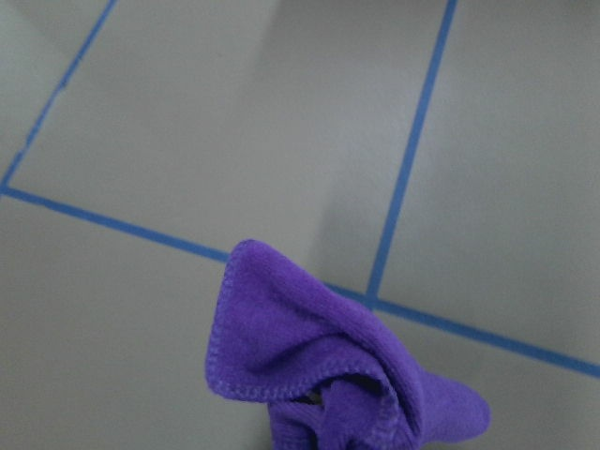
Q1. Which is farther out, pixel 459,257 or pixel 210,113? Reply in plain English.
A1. Pixel 210,113 is further away.

